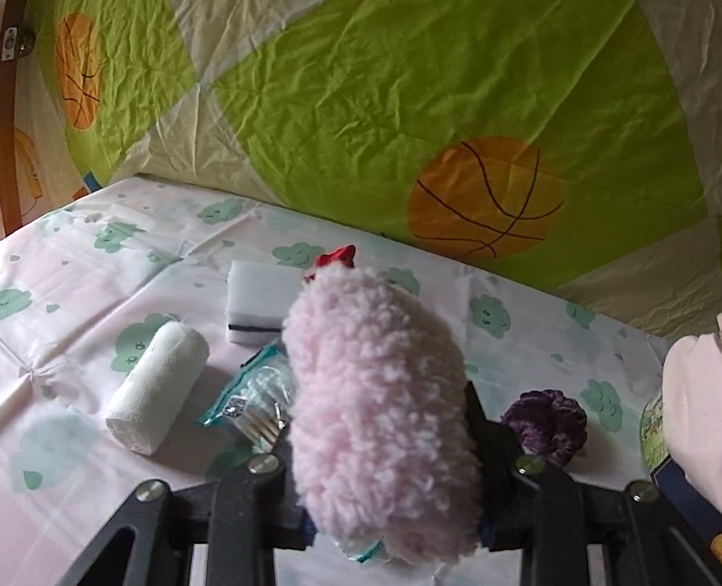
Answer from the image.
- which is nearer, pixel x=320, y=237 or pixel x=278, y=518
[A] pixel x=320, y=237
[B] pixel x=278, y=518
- [B] pixel x=278, y=518
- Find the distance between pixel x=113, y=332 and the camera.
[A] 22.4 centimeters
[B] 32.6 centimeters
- [A] 22.4 centimeters
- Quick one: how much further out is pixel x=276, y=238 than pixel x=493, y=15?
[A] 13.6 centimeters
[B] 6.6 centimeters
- [A] 13.6 centimeters
